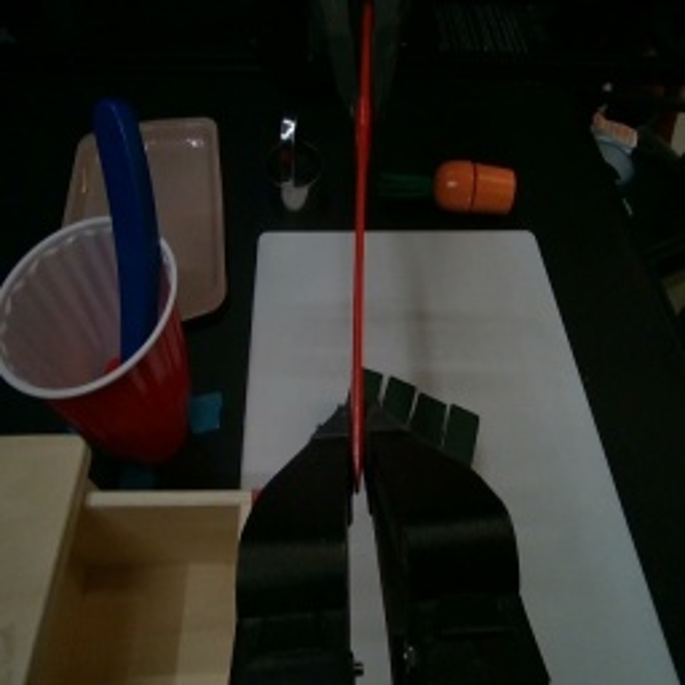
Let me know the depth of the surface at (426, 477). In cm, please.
8.7 cm
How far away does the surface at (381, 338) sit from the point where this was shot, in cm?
32.6 cm
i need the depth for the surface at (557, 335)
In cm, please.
33.0 cm
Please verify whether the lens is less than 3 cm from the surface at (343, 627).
No
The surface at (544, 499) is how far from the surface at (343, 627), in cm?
24.1 cm
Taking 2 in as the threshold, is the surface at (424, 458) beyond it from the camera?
Yes
